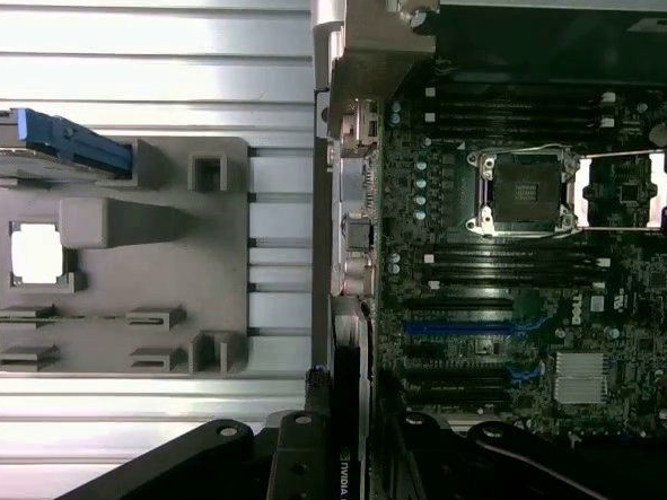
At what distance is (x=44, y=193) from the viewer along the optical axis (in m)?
0.379

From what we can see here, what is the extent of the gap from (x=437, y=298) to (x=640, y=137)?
0.223 m

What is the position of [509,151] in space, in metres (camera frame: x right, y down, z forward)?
(0.148, -0.083, 0.373)

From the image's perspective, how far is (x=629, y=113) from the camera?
377 mm

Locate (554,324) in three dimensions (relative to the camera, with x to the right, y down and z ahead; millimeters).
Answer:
(192, 65, 385)

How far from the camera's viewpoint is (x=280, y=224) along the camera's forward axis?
39.3 centimetres

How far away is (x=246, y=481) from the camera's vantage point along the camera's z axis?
0.312 feet

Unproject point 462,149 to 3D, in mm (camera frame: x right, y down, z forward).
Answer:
(108, -85, 375)

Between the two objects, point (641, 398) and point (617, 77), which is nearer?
point (617, 77)

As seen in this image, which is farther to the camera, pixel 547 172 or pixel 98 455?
pixel 98 455

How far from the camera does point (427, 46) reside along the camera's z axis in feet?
0.360

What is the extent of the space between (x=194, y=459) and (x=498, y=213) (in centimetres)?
34.2

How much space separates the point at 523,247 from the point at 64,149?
347 millimetres

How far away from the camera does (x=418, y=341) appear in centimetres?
38.3

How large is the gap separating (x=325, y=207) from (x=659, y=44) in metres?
0.256

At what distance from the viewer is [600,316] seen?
1.266 feet

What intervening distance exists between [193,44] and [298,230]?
18.6 centimetres

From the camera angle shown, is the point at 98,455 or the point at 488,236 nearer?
the point at 488,236

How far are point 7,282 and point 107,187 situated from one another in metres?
0.121

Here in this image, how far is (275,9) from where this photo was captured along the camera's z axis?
38.3cm

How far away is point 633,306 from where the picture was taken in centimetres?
38.6
